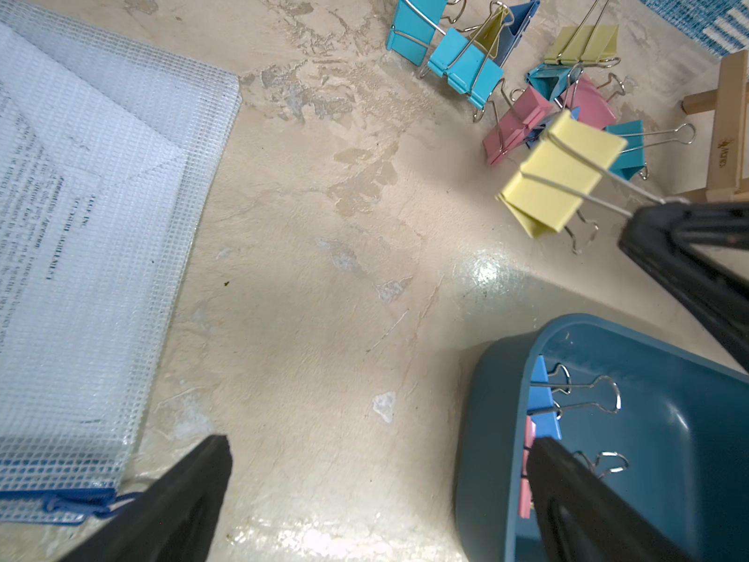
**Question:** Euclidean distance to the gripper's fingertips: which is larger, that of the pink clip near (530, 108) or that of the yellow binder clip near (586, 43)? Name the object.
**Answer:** The yellow binder clip

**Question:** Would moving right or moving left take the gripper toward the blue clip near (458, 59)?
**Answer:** Right

